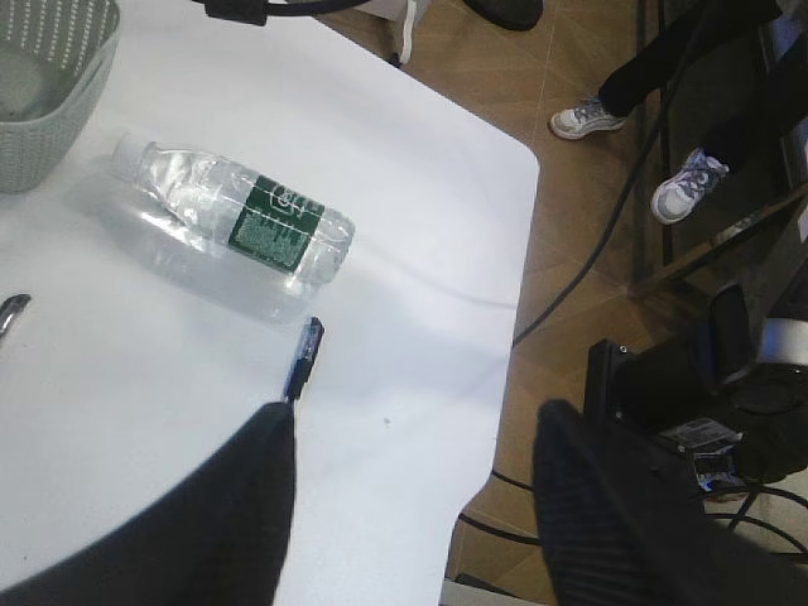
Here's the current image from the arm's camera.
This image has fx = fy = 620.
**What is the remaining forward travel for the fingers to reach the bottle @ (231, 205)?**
13.3 inches

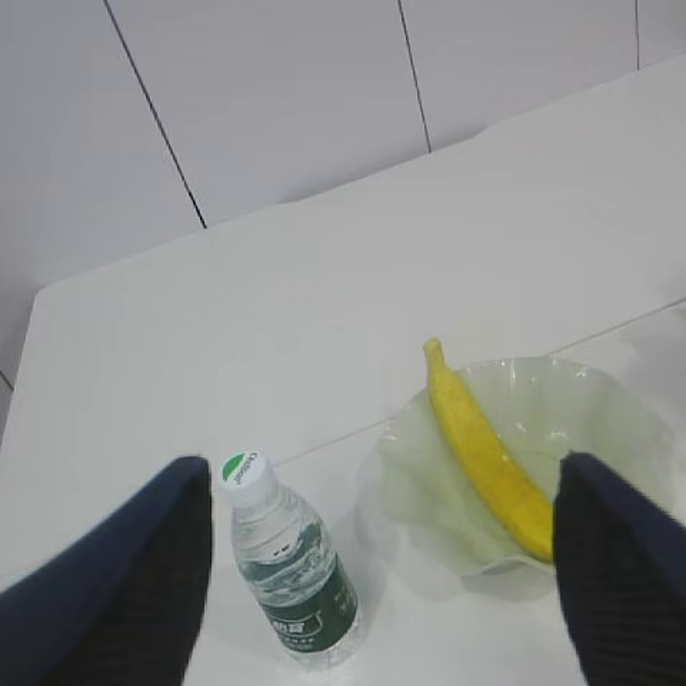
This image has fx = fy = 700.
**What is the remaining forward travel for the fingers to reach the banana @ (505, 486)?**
13.7 inches

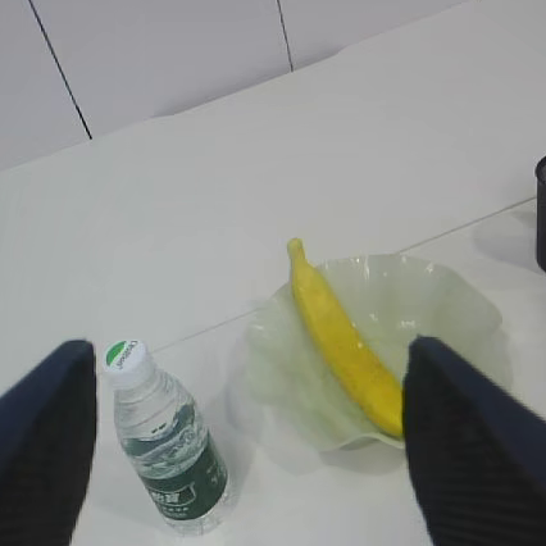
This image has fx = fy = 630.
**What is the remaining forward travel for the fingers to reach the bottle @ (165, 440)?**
9.5 inches

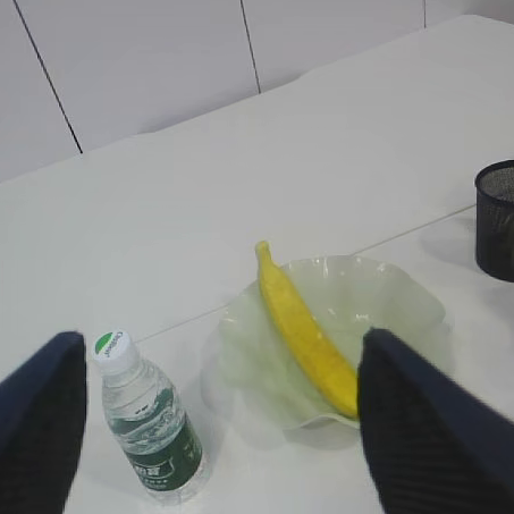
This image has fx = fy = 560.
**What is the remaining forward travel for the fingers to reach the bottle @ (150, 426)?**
9.5 inches

